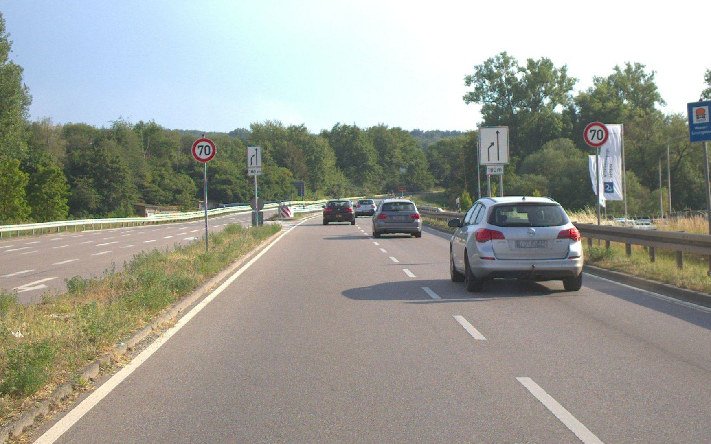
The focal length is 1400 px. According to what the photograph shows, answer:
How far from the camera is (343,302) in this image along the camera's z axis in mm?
19922

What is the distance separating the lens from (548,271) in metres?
20.2

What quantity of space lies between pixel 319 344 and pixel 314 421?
5.09 metres

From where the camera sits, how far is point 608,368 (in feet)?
41.0

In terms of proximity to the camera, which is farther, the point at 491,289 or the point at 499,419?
the point at 491,289

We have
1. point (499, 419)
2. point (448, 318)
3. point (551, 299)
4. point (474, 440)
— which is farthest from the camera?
point (551, 299)

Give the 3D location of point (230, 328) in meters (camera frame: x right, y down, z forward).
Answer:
(-1.46, 1.24, 16.27)

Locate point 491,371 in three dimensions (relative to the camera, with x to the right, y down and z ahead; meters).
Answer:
(1.19, 1.30, 12.22)

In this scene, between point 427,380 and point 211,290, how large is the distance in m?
10.2

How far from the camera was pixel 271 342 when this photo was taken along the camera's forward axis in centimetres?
1474

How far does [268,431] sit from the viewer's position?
9163 millimetres

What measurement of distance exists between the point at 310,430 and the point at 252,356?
14.1 ft

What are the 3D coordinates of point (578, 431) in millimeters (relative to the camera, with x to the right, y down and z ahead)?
(1446, 1351, 9079)

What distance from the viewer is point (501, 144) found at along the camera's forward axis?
194ft

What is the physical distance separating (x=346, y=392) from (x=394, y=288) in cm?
1234

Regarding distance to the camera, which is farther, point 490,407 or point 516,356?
point 516,356

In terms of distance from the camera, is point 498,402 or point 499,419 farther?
point 498,402

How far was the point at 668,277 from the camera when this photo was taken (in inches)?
896

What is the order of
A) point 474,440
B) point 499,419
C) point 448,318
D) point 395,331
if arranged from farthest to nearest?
1. point 448,318
2. point 395,331
3. point 499,419
4. point 474,440

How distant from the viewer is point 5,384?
9.89 metres

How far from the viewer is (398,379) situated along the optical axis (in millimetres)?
11831

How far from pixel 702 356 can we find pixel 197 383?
16.1ft

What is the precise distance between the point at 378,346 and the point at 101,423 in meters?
5.26
